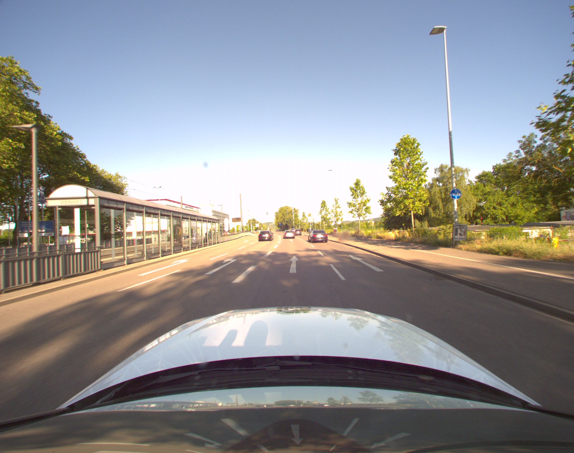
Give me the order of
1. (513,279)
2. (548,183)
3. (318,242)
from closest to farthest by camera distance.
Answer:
(513,279) < (318,242) < (548,183)

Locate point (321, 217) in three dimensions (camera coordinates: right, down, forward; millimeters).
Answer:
(8082, -2038, 56200)

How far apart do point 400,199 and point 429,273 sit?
11232mm

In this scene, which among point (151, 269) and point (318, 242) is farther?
point (318, 242)

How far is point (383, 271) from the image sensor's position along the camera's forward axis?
7.39 m

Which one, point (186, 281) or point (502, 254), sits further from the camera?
point (502, 254)

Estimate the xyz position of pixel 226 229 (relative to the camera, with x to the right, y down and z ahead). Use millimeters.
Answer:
(-8771, 636, 29071)

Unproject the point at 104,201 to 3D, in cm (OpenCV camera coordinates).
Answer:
(-741, -95, 852)

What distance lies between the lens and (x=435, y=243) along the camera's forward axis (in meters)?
12.8

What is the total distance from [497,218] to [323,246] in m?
53.6

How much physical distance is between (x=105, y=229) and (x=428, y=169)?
5824 centimetres

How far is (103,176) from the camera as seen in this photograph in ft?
149

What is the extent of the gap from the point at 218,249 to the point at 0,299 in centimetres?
1312

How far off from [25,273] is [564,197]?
47.6 metres

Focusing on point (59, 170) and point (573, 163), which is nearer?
point (573, 163)

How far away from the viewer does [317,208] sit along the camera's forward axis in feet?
206

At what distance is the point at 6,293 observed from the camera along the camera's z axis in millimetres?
5308

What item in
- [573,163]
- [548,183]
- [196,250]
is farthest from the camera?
[548,183]

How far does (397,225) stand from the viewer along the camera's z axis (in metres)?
73.6

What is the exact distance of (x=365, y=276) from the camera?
676cm

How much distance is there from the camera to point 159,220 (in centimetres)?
1232

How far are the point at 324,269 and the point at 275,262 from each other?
2946 mm

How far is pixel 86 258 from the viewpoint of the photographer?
24.9 feet
